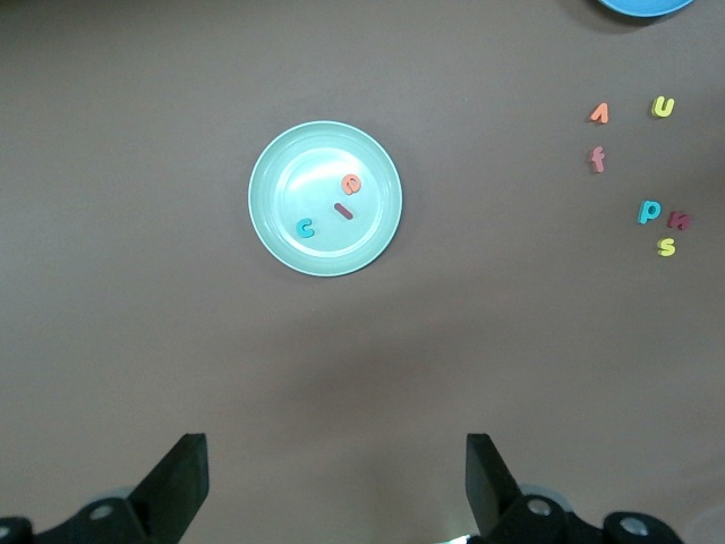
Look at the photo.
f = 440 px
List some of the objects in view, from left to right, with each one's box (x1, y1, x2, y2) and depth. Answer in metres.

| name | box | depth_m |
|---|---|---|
| blue plate | [248, 121, 402, 277] | 0.584 |
| blue letter | [296, 218, 314, 238] | 0.588 |
| orange letter | [341, 173, 361, 195] | 0.579 |
| orange letter | [590, 102, 608, 125] | 0.574 |
| blue letter | [638, 201, 662, 224] | 0.598 |
| yellow letter | [651, 96, 675, 118] | 0.576 |
| yellow letter | [657, 238, 676, 257] | 0.605 |

